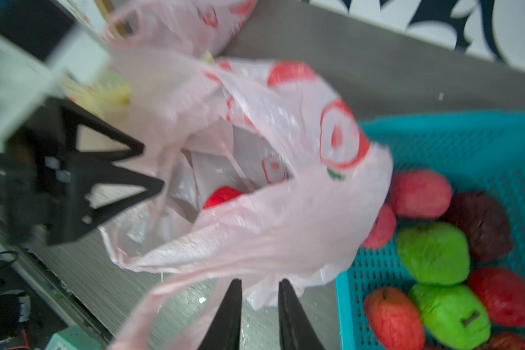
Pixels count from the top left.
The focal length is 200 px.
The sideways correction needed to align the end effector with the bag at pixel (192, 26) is 13.4 cm to the left.
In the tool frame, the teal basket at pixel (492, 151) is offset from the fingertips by 28.5 cm to the right, 0.1 cm up and 17.7 cm forward.
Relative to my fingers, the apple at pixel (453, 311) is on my right.
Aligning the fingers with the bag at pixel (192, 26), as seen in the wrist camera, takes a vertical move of 15.1 cm up.
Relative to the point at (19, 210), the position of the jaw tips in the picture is lower.
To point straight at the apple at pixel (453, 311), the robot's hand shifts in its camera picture down.
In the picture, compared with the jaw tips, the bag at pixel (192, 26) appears higher.
